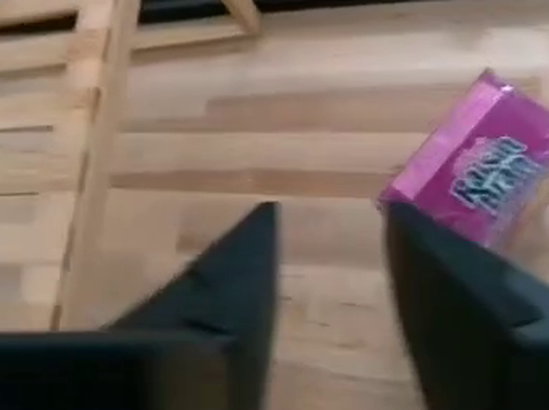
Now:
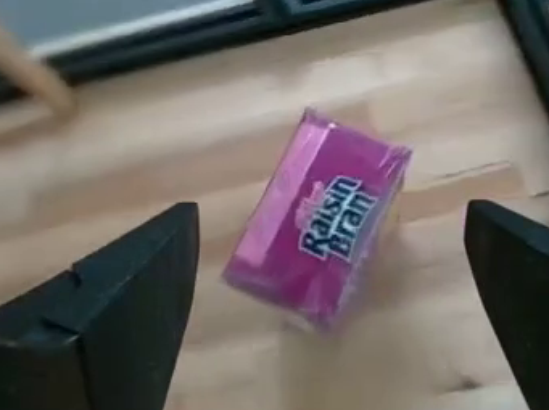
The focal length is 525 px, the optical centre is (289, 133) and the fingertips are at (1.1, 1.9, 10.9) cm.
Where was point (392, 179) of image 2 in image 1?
out of view
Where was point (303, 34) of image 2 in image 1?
out of view
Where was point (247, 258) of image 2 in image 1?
[401, 190]
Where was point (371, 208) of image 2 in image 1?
[529, 173]
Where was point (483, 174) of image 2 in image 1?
out of view
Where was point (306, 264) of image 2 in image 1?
[454, 208]
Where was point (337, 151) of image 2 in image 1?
[507, 114]
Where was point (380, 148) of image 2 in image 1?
out of view
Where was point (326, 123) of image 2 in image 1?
[501, 85]
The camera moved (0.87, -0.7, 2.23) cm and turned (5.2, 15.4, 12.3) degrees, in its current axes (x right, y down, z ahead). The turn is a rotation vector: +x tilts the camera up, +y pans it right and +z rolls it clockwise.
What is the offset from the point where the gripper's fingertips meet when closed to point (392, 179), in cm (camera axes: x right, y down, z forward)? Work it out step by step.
Same point in image 1: out of view, so can't triangulate
Estimated depth ≈ 18.9 cm
Right of the camera = (x - centre x) · depth / focal length = (392 - 289) · 18.9 / 525 = 3.7 cm
Down from the camera = (y - centre y) · depth / focal length = (179 - 133) · 18.9 / 525 = 1.7 cm
Offset = (right, down, depth) - fingertips = (3.7, 1.7, 18.9) - (1.1, 1.9, 10.9) = (2.6, -0.2, 8.0) cm
Would the fingertips close on that exact spot? no
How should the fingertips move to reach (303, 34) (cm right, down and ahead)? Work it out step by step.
Same point in image 1: out of view, so can't triangulate
Estimated depth ≈ 36.2 cm
Right of the camera = (x - centre x) · depth / focal length = (303 - 289) · 36.2 / 525 = 1.0 cm
Down from the camera = (y - centre y) · depth / focal length = (34 - 133) · 36.2 / 525 = -6.8 cm
Offset = (right, down, depth) - fingertips = (1.0, -6.8, 36.2) - (1.1, 1.9, 10.9) = (-0.1, -8.7, 25.3) cm
Would the fingertips close on that exact spot? no
